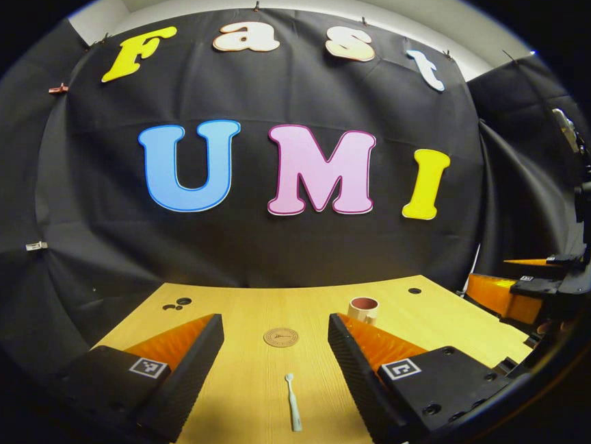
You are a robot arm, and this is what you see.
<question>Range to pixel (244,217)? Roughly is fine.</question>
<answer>The scene depth at pixel (244,217) is 667 mm.</answer>
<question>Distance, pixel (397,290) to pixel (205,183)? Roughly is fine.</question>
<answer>The segment joining pixel (397,290) and pixel (205,183) has a length of 807 mm.</answer>
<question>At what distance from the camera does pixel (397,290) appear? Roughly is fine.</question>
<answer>In camera coordinates, pixel (397,290) has a depth of 746 mm.</answer>
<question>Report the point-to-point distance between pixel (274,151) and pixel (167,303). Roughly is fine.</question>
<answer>distance from pixel (274,151) to pixel (167,303) is roughly 640 mm</answer>
